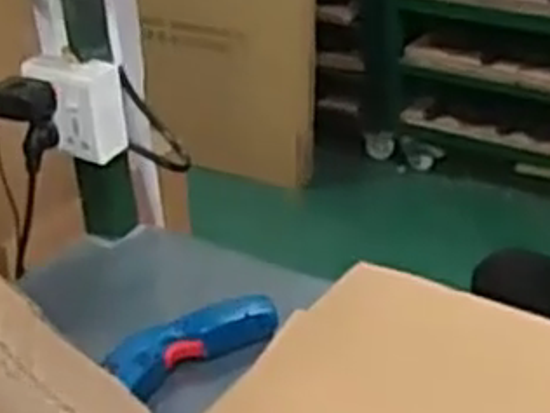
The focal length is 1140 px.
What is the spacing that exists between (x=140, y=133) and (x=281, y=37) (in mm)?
1464

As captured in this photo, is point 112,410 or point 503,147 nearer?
point 112,410

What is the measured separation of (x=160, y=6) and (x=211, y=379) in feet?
5.20

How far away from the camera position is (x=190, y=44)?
2.50 meters

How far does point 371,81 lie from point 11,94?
1.71 meters

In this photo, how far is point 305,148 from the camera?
2739mm

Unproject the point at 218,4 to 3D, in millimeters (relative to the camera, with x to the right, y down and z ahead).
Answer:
(-124, -443, 2483)

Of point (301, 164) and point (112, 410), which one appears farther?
point (301, 164)

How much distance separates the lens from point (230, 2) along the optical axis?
249.5 centimetres

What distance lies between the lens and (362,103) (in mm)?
2679

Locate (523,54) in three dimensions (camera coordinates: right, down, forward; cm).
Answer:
(54.2, -33.1, 247.6)

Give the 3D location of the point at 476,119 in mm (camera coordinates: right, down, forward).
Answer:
(458, -199, 2587)

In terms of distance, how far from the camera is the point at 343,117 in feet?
8.91

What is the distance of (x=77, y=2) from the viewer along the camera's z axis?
101.7 cm

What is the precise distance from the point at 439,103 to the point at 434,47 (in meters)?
0.13

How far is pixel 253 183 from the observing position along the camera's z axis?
2681 millimetres

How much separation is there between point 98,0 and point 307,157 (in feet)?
5.71

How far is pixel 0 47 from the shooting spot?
137.5 cm

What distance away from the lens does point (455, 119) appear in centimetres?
259.7

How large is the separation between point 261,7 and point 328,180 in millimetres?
487
